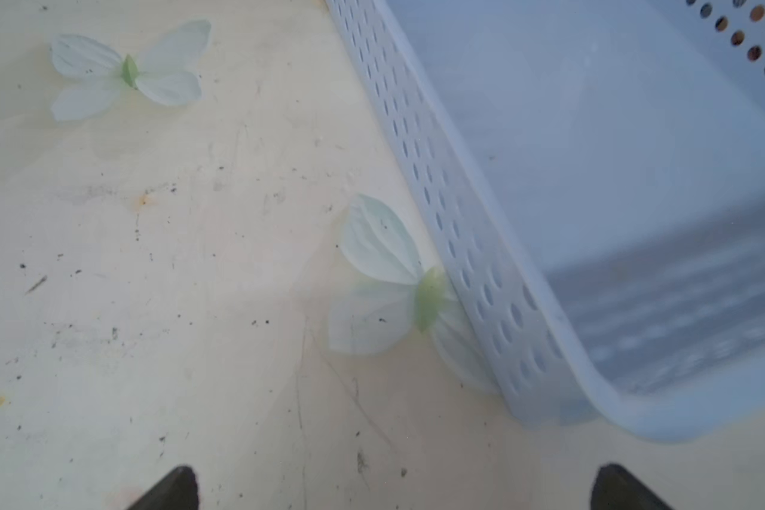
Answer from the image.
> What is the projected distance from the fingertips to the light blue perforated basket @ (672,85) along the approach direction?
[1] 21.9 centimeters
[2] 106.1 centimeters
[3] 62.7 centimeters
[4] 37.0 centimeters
[1]
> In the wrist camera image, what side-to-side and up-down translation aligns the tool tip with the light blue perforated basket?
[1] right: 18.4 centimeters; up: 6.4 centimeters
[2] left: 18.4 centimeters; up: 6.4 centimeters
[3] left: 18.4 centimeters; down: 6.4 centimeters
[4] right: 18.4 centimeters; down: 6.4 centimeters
[1]
